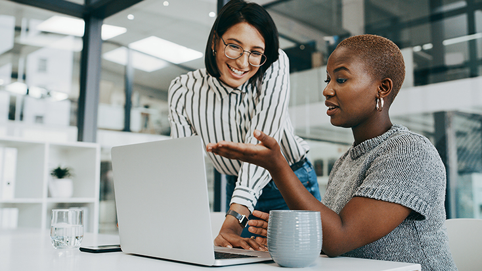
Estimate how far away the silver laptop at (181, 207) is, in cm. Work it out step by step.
Edges: (124, 252), (268, 252)
Physical span across the line of sight ≈ 28.8 cm
Span in the image = 268 − 124 = 144 px
Focal length ≈ 400 px
Distance from the camera = focal length × physical span / span in the image = 400 × 28.8 / 144 = 80.0 cm
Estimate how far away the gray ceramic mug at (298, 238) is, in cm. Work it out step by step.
Edges: (294, 210), (294, 267)
Physical span across the line of sight ≈ 10.5 cm
Span in the image = 267 − 210 = 57 px
Distance from the camera = focal length × physical span / span in the image = 400 × 10.5 / 57 = 73.7 cm
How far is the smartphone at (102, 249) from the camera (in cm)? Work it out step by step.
Edges: (79, 250), (121, 248)
Physical span across the line of sight ≈ 10.2 cm
Span in the image = √((121 − 79)² + (250 − 248)²) = 42 px
Distance from the camera = focal length × physical span / span in the image = 400 × 10.2 / 42 = 97.1 cm
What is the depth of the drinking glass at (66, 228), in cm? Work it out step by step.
Edges: (66, 209), (66, 248)
Physical span across the line of sight ≈ 10.5 cm
Span in the image = 248 − 209 = 39 px
Distance from the camera = focal length × physical span / span in the image = 400 × 10.5 / 39 = 107.7 cm
